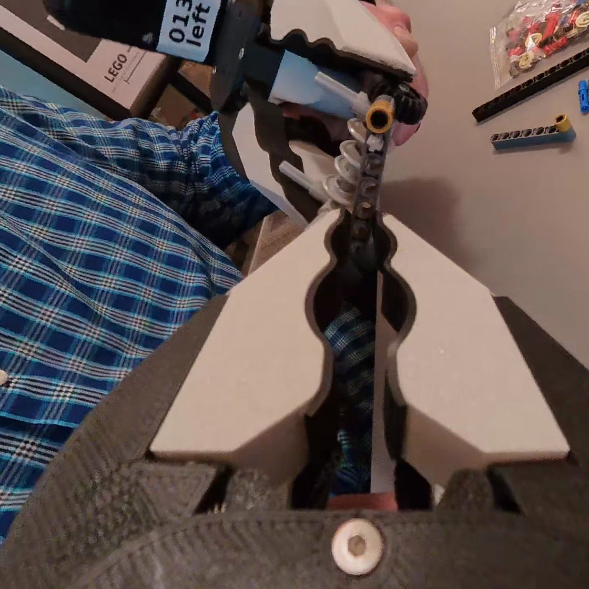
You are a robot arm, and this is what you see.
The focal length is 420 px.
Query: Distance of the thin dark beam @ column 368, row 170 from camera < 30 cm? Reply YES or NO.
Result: YES
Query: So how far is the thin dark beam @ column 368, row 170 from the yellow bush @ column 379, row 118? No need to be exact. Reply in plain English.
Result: Roughly 2 cm.
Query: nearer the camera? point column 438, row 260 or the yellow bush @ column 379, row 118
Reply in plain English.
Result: The nearer one is point column 438, row 260.
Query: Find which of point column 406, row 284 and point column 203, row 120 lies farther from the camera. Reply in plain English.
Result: Point column 203, row 120 lies farther out.
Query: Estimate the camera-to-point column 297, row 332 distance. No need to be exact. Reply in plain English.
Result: Estimated at 9 cm.
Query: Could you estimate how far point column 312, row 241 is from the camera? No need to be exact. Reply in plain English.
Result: Estimated at 11 cm.
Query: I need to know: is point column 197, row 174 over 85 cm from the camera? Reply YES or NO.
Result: NO
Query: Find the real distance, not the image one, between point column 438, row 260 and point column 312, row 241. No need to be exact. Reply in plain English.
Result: Around 3 cm, point to point.
